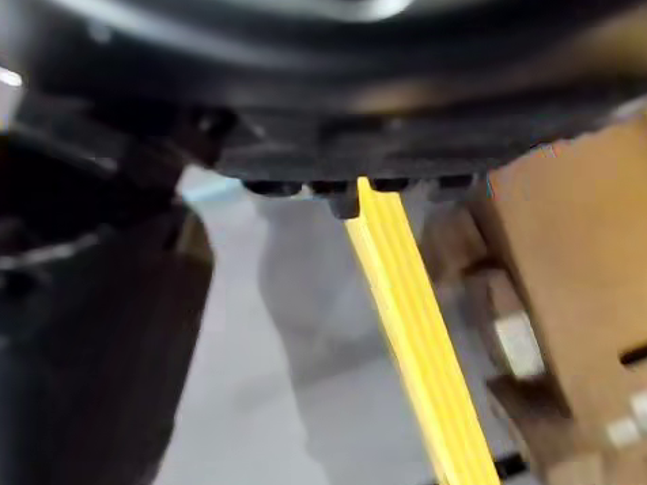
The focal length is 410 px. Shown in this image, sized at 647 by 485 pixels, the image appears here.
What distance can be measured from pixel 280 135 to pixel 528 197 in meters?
0.646

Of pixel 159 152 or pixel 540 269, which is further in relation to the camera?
pixel 540 269

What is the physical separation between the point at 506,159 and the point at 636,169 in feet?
2.324

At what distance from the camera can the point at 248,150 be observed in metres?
0.069

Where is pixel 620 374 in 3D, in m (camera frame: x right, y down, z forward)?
(0.457, 0.204, 0.617)

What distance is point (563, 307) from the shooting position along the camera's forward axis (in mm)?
622

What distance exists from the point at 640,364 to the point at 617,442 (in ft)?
0.413

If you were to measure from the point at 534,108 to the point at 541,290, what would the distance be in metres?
0.651

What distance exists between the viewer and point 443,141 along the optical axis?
0.064 meters

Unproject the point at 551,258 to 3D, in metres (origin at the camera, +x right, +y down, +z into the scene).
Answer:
(0.346, 0.027, 0.623)

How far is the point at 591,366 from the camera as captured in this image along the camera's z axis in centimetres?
61.8

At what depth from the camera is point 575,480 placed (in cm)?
59.2

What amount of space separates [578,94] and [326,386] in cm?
91.1

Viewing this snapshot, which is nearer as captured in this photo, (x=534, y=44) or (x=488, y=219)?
(x=534, y=44)

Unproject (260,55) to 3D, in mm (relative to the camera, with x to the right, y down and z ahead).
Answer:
(-7, -21, 49)

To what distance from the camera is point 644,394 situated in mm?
615

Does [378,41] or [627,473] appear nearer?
[378,41]

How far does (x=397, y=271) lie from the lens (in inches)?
16.46

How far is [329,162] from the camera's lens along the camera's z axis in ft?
0.245

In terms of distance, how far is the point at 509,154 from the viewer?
0.070 metres

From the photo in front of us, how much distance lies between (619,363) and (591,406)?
0.258ft
